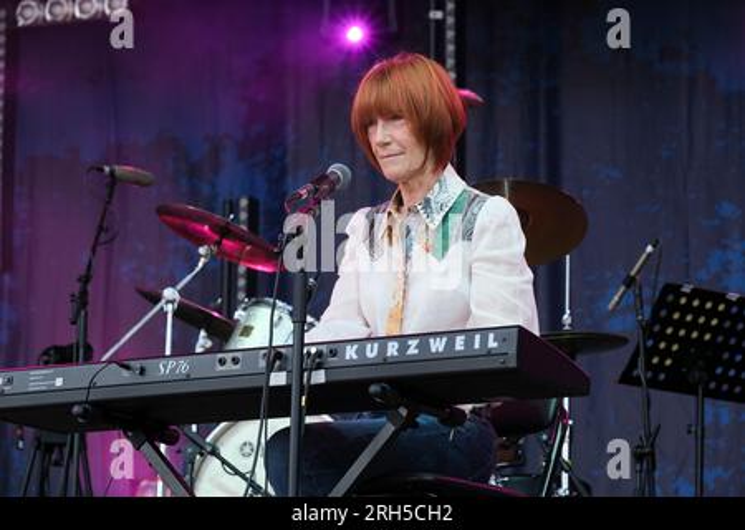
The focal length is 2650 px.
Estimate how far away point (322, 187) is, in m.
5.273
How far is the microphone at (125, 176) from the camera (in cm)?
1064.8
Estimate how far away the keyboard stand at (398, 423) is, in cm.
470.7
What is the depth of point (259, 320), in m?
9.867
